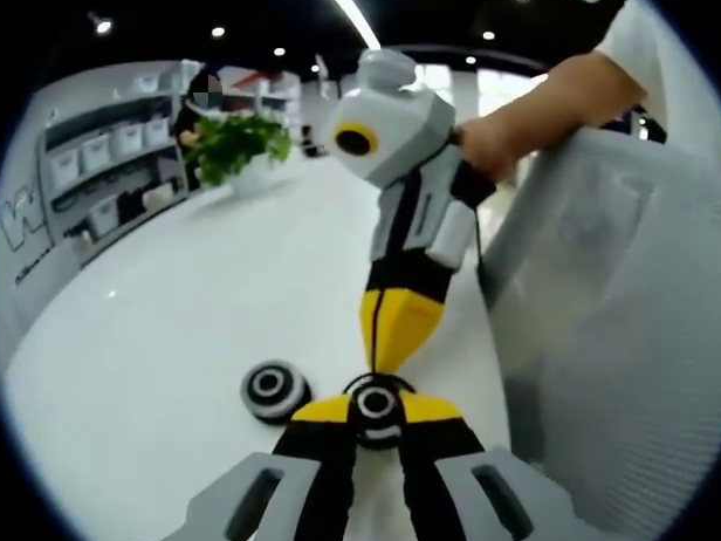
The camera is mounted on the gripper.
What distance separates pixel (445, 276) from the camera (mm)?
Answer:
123
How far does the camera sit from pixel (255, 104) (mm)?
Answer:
2625
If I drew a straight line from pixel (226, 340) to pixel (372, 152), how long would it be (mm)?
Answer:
191
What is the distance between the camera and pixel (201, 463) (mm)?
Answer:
97
